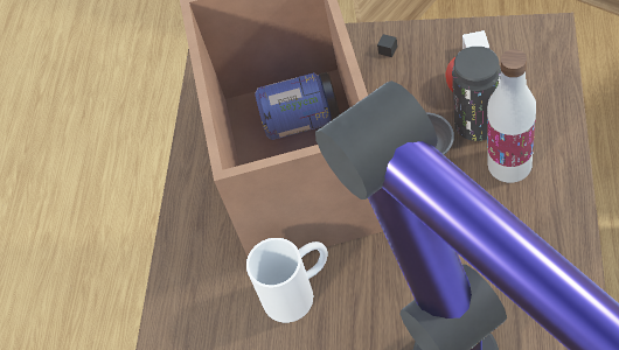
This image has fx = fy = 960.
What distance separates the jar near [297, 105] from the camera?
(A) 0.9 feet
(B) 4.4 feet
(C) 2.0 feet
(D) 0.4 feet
(B)
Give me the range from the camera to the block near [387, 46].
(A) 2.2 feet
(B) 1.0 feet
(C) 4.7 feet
(C)
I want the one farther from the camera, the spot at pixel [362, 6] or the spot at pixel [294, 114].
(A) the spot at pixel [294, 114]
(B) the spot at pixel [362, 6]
(B)
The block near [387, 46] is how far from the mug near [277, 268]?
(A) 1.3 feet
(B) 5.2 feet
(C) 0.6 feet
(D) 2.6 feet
(A)
